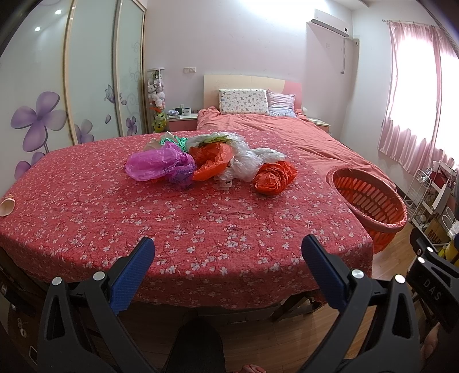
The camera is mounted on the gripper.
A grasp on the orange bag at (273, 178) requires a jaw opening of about 58mm.
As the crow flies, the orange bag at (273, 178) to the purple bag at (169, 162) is 197mm.
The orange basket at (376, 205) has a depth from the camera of 432mm.
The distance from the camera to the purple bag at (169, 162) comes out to 331mm.
